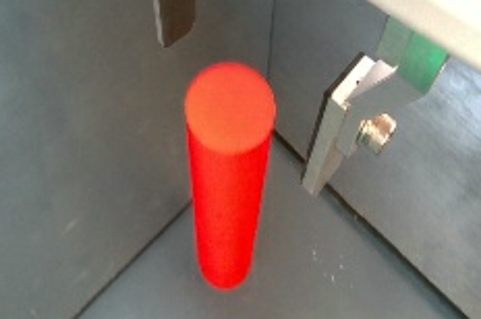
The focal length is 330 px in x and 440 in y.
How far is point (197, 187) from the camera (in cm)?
20.0
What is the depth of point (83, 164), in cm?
26.4
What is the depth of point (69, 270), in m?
0.26
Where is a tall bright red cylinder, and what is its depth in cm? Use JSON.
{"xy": [231, 108], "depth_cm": 17.8}
